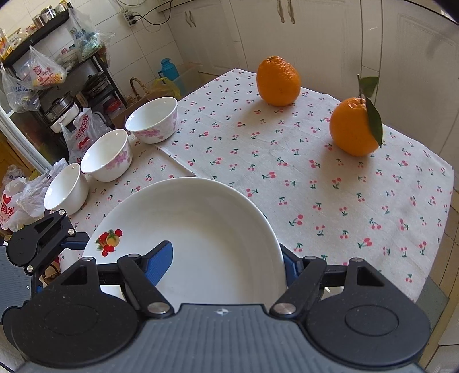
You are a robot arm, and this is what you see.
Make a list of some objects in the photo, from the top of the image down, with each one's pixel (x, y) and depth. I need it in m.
white cabinet: [200, 29], 1.197 m
white cabinet: [322, 39], 0.671 m
blue thermos: [169, 70], 1.473 m
orange fruit: [278, 83], 0.309 m
metal cooking pot: [95, 83], 1.191 m
metal cooking pot: [59, 106], 0.999 m
white floral bowl: [154, 122], 0.407 m
white plastic bag: [90, 127], 1.063 m
orange fruit: [349, 129], 0.226 m
white floral bowl: [110, 157], 0.384 m

